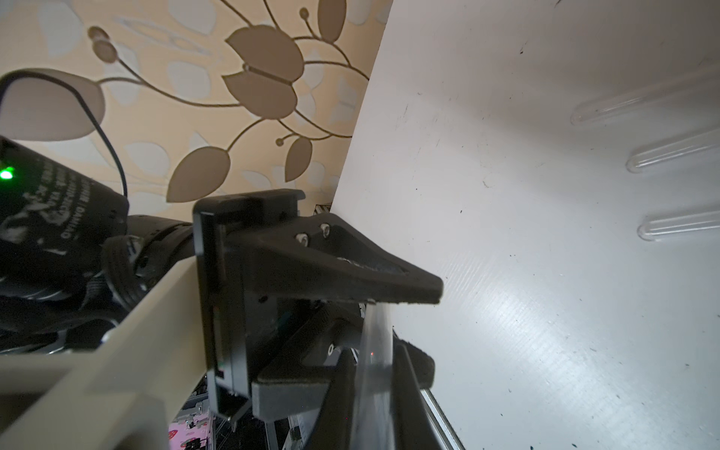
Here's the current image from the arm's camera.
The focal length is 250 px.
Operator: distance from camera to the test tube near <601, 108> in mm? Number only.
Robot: 207
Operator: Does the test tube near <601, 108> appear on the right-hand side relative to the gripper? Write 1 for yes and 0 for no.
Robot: 1
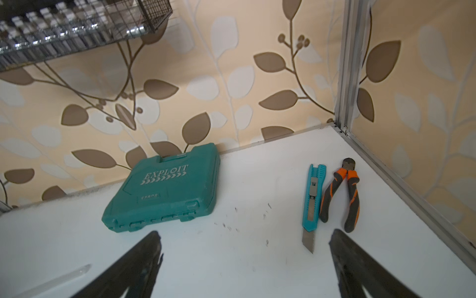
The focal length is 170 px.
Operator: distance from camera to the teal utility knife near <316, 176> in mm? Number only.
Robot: 367
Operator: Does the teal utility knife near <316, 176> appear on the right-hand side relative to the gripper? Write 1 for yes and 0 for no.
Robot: 1
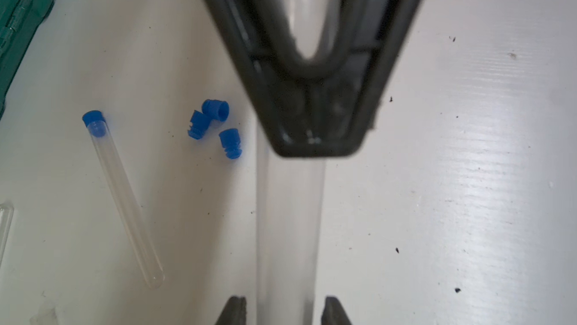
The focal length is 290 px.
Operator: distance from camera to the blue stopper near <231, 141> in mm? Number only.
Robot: 229
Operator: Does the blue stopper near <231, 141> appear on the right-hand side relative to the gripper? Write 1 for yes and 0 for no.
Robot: 0
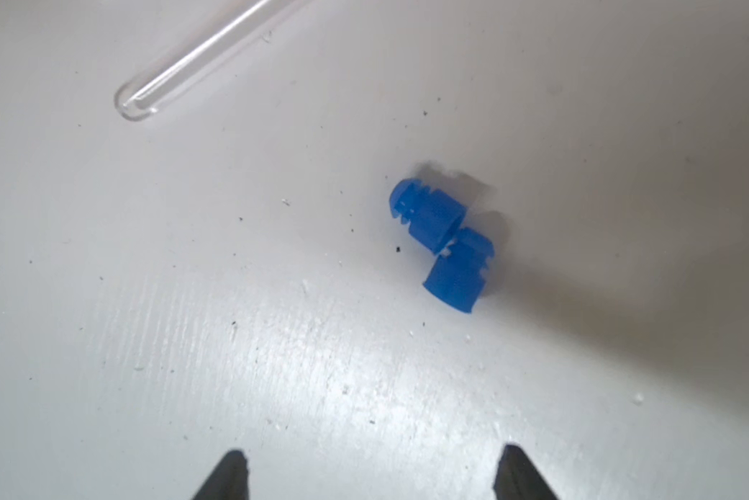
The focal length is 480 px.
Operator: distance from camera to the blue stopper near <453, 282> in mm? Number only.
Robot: 145
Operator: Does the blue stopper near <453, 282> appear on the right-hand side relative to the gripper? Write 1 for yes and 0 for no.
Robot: 1
